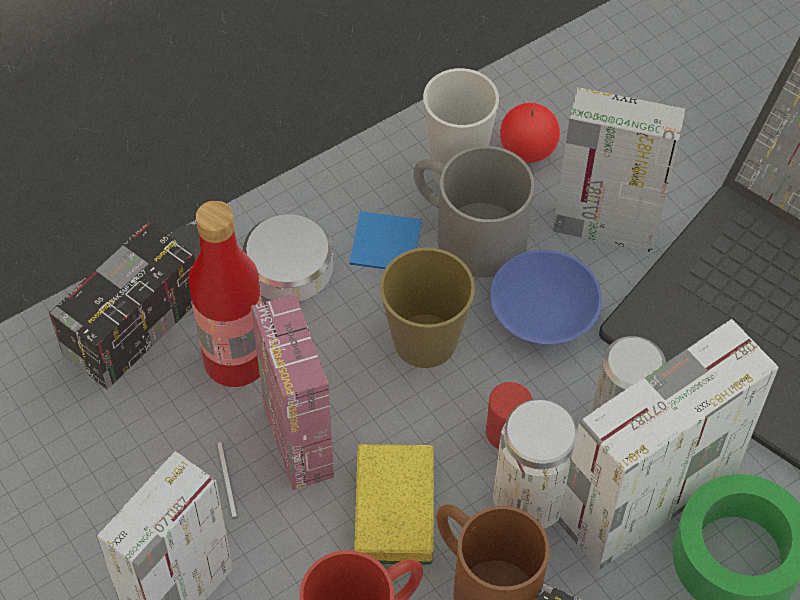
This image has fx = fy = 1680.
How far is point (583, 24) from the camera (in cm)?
178.0
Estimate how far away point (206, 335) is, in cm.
147.6
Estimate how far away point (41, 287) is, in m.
1.988
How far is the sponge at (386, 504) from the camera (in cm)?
145.9
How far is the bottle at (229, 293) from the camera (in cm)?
140.8
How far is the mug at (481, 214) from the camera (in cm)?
158.7
